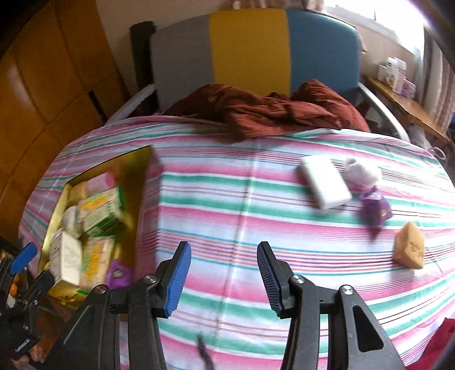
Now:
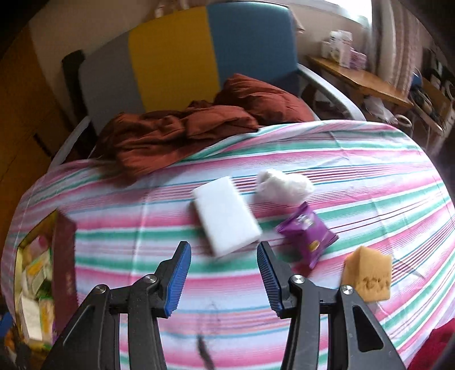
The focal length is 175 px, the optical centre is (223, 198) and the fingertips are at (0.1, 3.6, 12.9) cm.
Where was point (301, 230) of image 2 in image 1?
[376, 200]
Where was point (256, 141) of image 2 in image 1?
[338, 137]
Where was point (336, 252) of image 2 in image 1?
[390, 226]
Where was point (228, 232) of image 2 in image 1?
[331, 192]
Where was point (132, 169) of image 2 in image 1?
[246, 129]
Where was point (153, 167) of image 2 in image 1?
[264, 132]
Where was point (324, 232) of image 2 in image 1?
[387, 207]
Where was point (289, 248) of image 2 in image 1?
[365, 214]
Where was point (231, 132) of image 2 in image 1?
[322, 125]
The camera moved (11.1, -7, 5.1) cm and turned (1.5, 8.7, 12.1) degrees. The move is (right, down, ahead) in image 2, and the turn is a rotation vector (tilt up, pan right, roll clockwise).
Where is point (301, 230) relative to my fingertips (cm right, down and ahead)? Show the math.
Match in image 1: (376, 200)
Lens distortion: too large to triangulate
Depth: about 17.1 cm
Right of the camera: about 8.3 cm
Down from the camera: about 3.3 cm
Offset = (right, down, depth) - fingertips = (8.3, 3.3, 17.1) - (0.1, 3.6, 12.9) = (8.2, -0.3, 4.2) cm
Is that point where the fingertips would close? no
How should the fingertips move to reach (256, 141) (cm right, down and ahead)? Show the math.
Match in image 1: (338, 137)
Lens distortion: too large to triangulate
Depth: about 28.1 cm
Right of the camera: about 5.5 cm
Down from the camera: about -9.6 cm
Offset = (right, down, depth) - fingertips = (5.5, -9.6, 28.1) - (0.1, 3.6, 12.9) = (5.4, -13.2, 15.2) cm
Is that point where the fingertips would close? no
